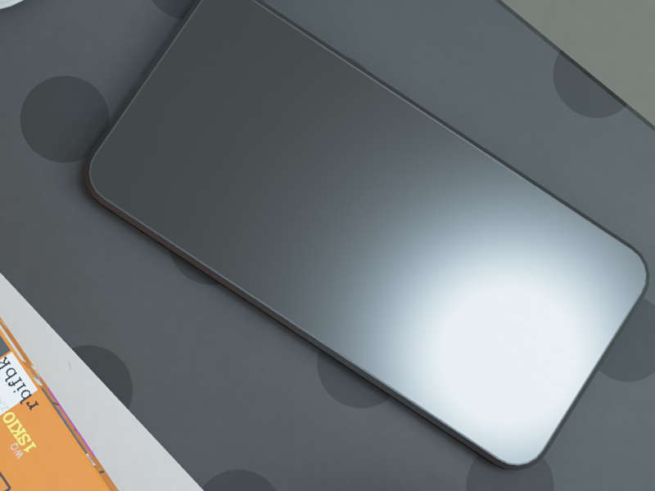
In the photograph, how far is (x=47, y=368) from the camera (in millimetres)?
484

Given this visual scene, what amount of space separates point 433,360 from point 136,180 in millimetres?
102

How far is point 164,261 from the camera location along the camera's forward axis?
49.3cm

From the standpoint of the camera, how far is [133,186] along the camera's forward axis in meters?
0.49

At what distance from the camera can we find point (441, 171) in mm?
495

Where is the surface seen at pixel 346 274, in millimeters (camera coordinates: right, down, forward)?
(6, 9, 489)

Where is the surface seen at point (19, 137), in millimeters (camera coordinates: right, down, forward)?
(-92, -32, 494)

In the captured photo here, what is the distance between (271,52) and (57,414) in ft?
0.42

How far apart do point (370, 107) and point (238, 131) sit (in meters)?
0.04

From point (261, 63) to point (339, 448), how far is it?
117 mm

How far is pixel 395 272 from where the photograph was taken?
0.49 metres

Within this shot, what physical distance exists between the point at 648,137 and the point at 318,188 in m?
0.10

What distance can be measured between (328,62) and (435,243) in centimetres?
6.3

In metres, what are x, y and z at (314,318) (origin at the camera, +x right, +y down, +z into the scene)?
(-0.004, 0.021, 0.486)

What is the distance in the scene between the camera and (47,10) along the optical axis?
499 millimetres

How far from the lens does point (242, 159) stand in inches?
19.30

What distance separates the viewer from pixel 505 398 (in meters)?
0.49

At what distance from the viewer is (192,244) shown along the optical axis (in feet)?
1.59
